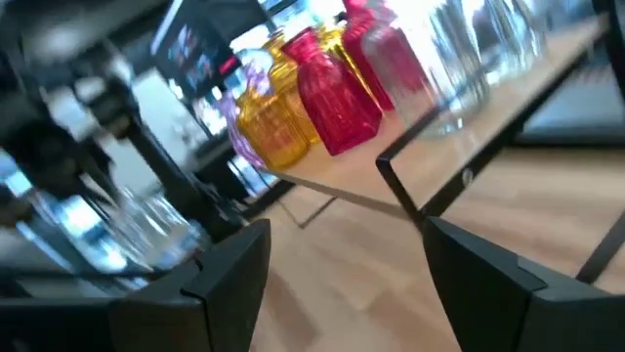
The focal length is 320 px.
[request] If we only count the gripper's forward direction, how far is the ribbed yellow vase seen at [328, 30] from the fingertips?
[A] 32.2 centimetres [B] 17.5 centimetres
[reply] A
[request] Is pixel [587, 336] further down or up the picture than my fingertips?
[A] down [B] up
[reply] A
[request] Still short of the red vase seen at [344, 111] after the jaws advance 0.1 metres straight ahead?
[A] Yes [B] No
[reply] A
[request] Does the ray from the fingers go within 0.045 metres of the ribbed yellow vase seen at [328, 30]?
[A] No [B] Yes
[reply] A
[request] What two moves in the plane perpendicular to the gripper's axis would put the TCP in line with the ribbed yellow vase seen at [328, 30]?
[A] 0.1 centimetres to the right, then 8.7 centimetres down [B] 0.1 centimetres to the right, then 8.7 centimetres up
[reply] B
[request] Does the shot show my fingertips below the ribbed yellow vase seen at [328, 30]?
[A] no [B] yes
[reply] B
